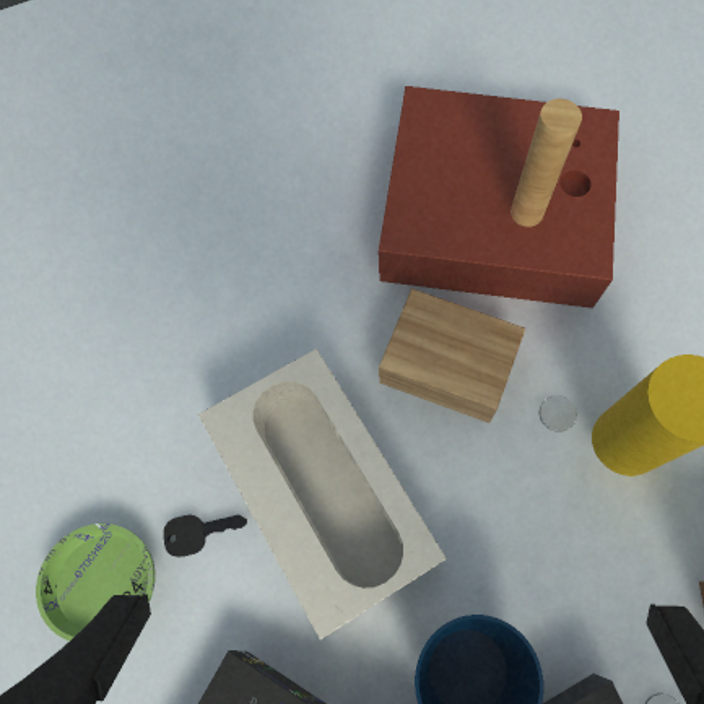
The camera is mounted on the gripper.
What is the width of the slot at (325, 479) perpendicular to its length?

3.2cm

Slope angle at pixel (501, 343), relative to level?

0°

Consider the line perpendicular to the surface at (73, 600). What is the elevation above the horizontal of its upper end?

90°

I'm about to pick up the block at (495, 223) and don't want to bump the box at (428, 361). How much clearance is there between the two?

1.5cm

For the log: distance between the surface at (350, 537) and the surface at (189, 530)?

8.0cm

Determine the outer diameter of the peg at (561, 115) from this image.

1.7cm

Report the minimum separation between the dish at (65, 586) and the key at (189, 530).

0.7cm

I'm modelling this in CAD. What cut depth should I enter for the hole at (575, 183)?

0.8cm

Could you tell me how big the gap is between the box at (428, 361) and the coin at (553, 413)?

2.2cm

